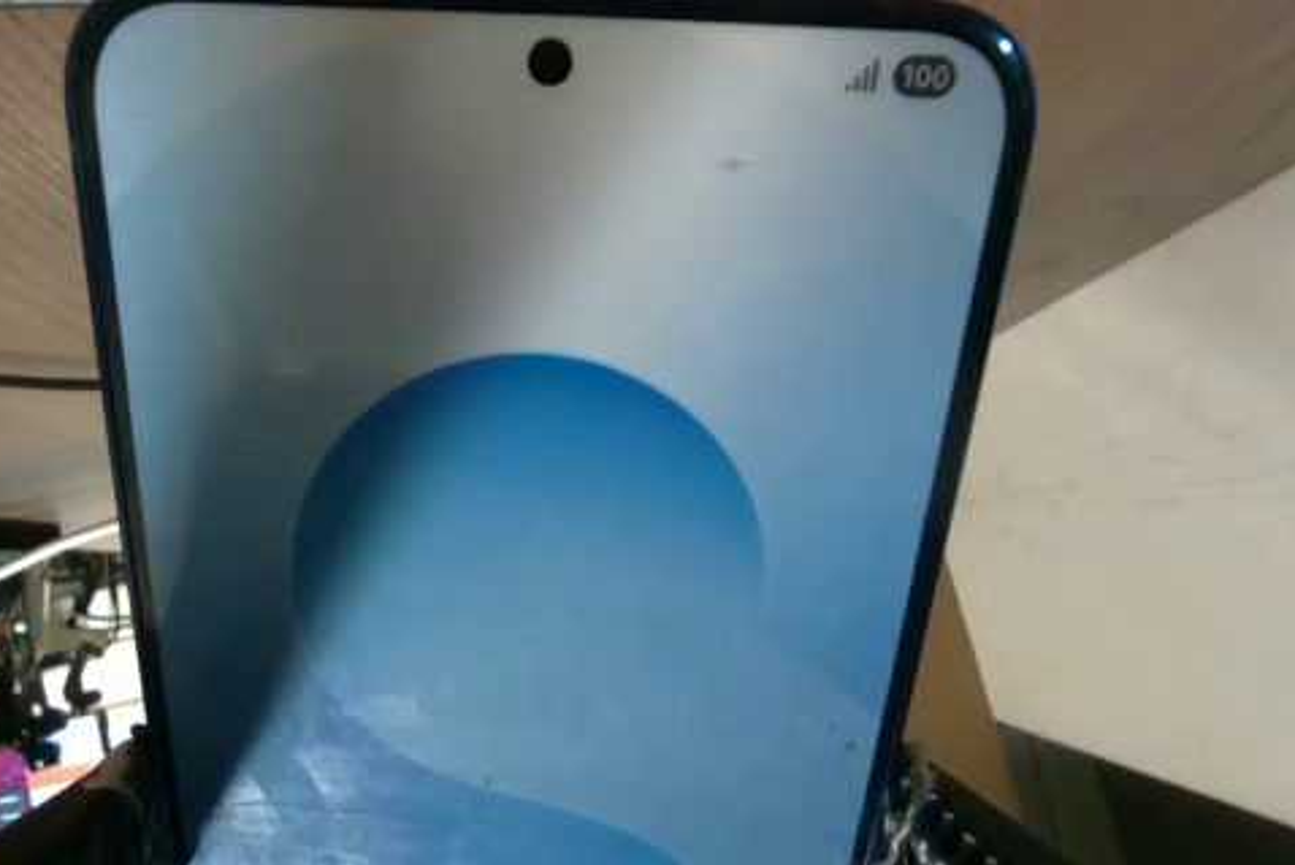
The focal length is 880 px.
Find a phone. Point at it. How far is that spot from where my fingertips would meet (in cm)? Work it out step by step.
Where the fingertips would meet: pixel (518, 801), depth: about 9.5 cm
Phone: pixel (548, 258), depth: about 7.1 cm
Forward = object depth - fingertip depth = 7.1 - 9.5 = -2.4 cm
Right of the fingertips: about 0.3 cm
Down from the fingertips: about -5.2 cm
Total distance = sqrt(forward^2 + right^2 + down^2) = sqrt((-2.4)^2 + 0.3^2 + (-5.2)^2) = 5.7 cm
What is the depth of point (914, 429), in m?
0.076
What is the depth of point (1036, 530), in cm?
72.9
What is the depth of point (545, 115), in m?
0.068
